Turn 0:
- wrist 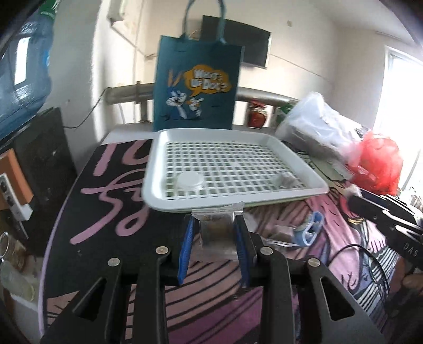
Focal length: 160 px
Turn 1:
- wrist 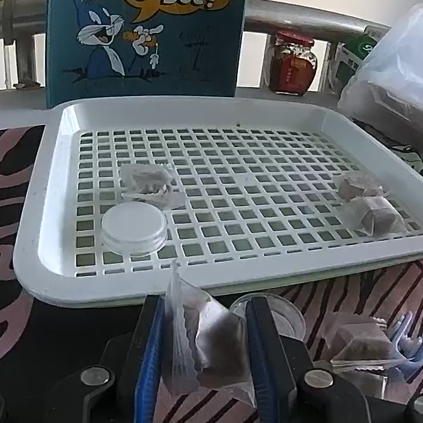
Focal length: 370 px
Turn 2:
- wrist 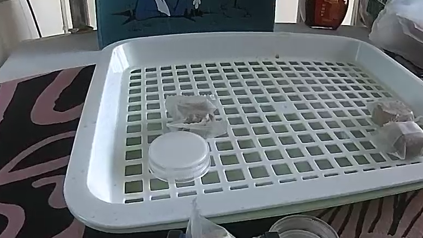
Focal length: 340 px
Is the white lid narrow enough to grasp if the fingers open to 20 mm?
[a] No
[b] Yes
[a] No
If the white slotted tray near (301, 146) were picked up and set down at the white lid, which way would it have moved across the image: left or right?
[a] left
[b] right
[a] left
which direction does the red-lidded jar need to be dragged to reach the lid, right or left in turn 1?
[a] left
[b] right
[a] left
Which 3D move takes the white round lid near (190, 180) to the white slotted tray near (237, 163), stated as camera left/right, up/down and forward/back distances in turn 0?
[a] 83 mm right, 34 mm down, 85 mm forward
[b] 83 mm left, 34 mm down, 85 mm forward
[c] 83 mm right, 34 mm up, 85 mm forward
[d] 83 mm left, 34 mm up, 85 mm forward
[c] 83 mm right, 34 mm up, 85 mm forward
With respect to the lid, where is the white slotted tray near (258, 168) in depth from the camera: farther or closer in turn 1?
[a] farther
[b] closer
[a] farther
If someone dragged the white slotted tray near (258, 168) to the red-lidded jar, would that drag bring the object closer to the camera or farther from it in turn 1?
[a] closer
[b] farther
[b] farther
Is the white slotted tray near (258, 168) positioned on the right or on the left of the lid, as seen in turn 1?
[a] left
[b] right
[b] right
